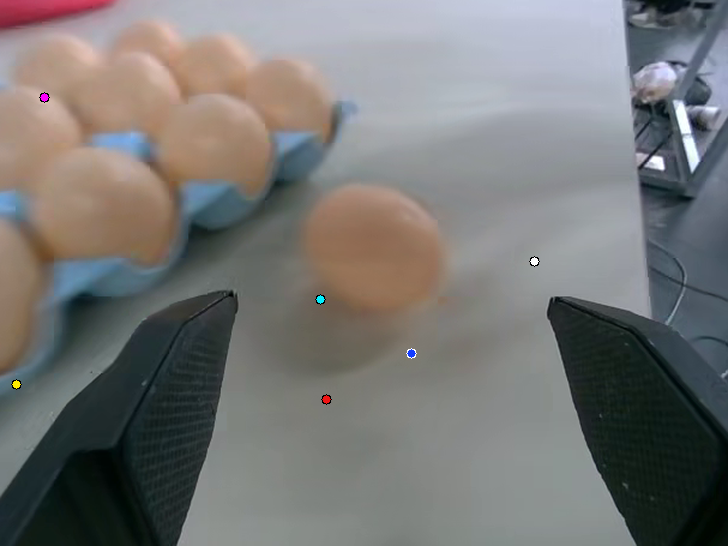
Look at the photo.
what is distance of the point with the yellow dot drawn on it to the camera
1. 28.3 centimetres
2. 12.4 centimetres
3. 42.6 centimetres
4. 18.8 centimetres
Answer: 2.
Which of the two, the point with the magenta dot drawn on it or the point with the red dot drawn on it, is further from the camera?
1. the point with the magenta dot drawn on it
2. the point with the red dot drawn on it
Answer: 1.
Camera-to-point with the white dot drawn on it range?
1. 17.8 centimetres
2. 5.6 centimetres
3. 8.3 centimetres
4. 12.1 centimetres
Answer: 1.
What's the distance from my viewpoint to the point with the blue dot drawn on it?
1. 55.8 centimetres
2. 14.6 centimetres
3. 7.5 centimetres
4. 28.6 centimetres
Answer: 2.
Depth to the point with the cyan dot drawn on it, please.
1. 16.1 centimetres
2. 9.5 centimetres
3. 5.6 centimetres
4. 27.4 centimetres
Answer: 1.
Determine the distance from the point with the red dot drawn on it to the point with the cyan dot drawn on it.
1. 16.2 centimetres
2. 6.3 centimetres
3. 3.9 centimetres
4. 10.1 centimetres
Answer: 3.
